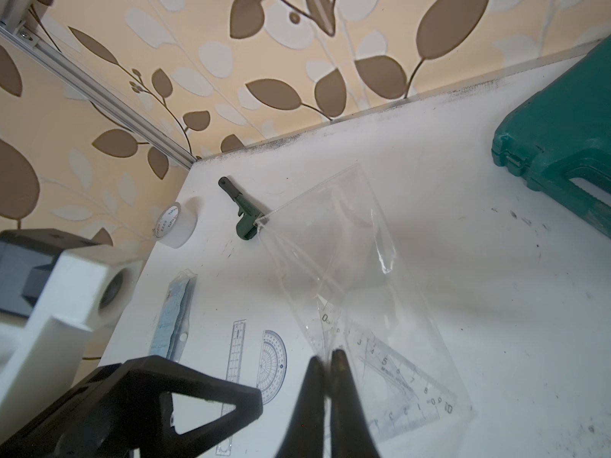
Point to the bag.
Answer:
(346, 238)

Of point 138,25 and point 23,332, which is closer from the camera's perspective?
point 23,332

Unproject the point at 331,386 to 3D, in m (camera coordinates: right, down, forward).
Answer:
(0.009, 0.046, 0.080)

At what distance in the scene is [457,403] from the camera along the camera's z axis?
0.24 meters

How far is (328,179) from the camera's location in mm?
453

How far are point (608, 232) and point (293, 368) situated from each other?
35.3 centimetres

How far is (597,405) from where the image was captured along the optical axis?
19.1 centimetres

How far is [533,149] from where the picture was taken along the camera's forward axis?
0.24m

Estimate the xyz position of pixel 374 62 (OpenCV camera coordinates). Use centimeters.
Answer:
(11.8, -26.4, 42.4)

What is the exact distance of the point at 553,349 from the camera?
0.22 meters

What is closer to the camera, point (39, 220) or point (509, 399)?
point (509, 399)

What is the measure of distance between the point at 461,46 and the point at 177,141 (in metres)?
0.72

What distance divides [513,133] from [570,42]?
8.61 inches

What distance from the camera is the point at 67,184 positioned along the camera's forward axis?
631 millimetres

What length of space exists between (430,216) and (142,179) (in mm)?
761

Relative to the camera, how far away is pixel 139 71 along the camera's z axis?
0.58 m

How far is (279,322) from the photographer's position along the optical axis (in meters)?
0.39

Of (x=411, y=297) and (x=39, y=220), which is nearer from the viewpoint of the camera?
(x=411, y=297)
